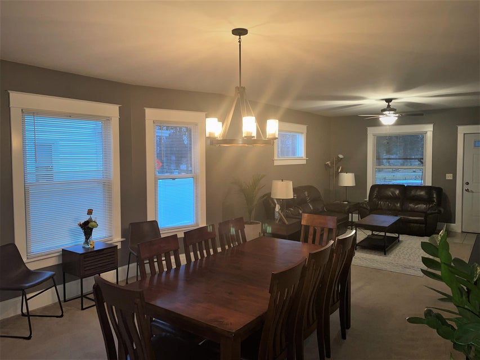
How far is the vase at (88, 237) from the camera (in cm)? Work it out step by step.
Edge pixels: (88, 227), (86, 247)
Physical size ≈ 22.6 cm
Size in pixels = √((88 - 86)² + (247 - 227)²) = 20 px
Focal length ≈ 360 px
Depth = focal length × physical size / size in pixels = 360 × 22.6 / 20 = 406.8 cm
